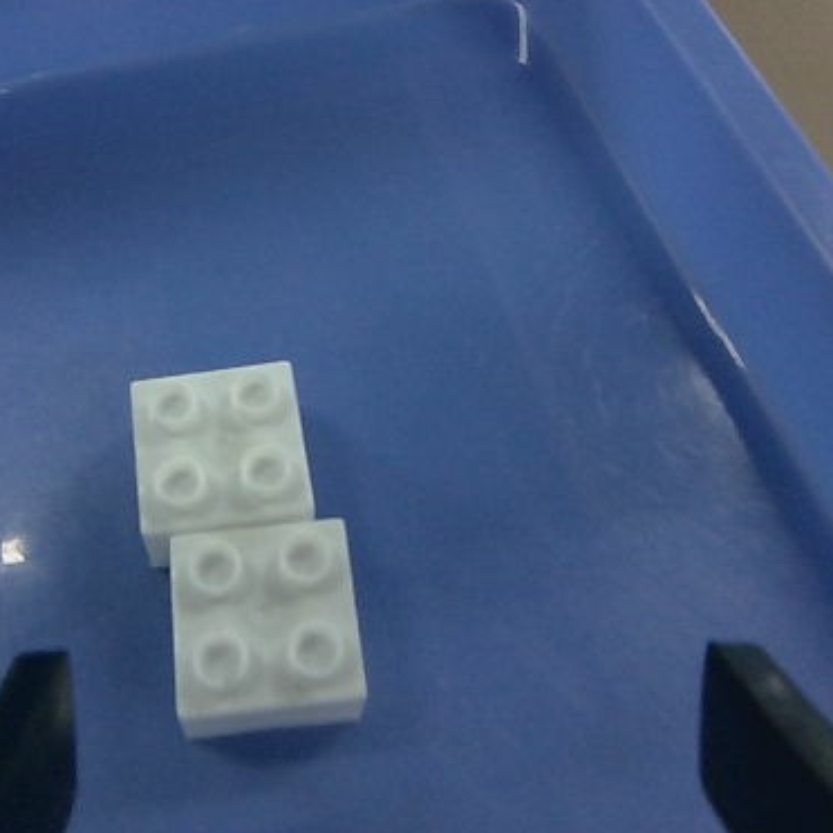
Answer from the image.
Prompt: aligned with the white block near (263, 598) within 0.01 m? Format: JSON
Response: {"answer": false}

Prompt: Along the approach direction, how far must the gripper still advance to reach the white block near (263, 598)? (Unit: metres) Format: JSON
Response: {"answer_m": 0.020}

Prompt: Calculate the gripper-frame translation, excluding approach, that aligns the gripper with the tray near (413, 130). (Unit: metres) Format: JSON Positive means right and down.
Response: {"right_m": 0.015, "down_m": -0.091}

Prompt: What is the depth gap between the gripper fingertips and the tray near (413, 130), along the approach direction only? (Unit: metres) Format: JSON
Response: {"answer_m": 0.112}

